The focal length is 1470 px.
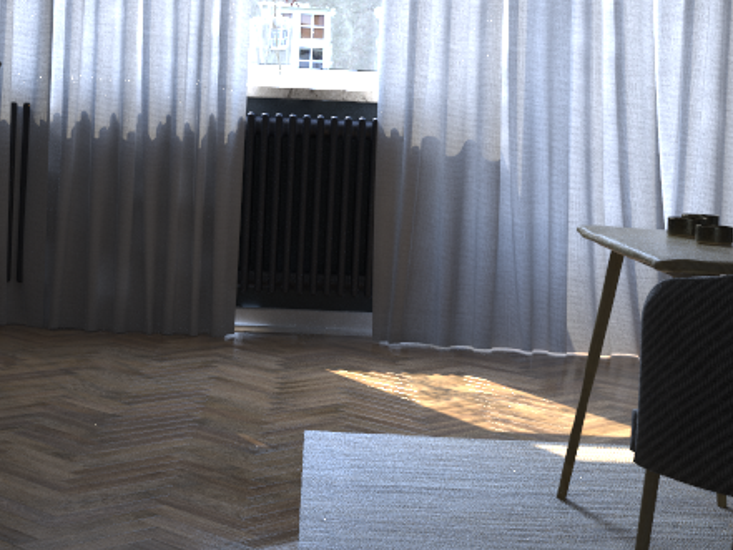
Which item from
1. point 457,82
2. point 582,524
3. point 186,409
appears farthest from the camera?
point 457,82

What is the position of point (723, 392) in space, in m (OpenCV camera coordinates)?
(0.37, 0.12, 1.56)

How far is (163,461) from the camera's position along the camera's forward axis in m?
3.11

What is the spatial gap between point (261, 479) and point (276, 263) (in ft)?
6.66

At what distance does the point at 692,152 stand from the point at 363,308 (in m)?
1.22

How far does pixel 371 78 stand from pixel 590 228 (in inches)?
96.9

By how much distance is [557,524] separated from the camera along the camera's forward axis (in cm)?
276

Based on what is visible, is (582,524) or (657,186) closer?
(582,524)

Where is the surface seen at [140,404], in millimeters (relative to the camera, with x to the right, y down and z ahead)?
(-564, 321, 3691)

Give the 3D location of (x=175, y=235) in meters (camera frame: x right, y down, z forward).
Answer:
(-0.63, -0.13, 4.81)

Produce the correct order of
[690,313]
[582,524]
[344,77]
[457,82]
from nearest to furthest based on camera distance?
[690,313], [582,524], [457,82], [344,77]

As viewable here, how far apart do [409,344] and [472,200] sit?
522 millimetres

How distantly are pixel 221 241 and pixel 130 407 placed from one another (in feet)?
4.14

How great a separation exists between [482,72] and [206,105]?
0.91m

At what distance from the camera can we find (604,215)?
4.83 meters

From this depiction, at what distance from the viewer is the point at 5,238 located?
482 centimetres

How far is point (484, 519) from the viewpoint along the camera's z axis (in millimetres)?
2777

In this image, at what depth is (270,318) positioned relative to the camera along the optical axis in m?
5.06

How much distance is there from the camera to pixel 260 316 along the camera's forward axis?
199 inches

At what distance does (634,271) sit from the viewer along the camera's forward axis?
4829 mm

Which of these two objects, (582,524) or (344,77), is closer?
(582,524)

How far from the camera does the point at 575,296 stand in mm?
4874

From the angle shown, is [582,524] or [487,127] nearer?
[582,524]
